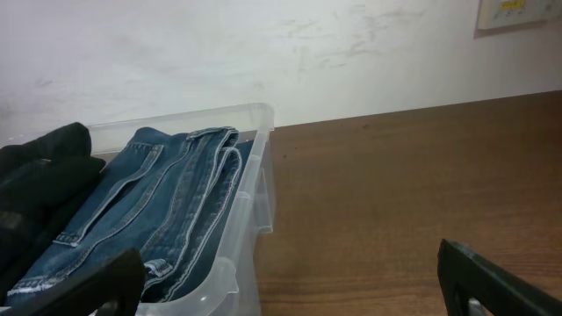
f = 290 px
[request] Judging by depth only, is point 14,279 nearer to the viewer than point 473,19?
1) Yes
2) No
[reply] 1)
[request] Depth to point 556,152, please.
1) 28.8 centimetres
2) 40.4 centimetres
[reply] 2)
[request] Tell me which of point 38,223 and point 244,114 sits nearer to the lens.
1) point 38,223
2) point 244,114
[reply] 1)
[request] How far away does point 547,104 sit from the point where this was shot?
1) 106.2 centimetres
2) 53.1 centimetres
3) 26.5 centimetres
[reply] 2)
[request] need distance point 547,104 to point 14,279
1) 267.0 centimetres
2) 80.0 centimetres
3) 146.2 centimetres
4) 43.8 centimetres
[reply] 2)
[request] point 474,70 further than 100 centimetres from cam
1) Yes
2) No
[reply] 2)
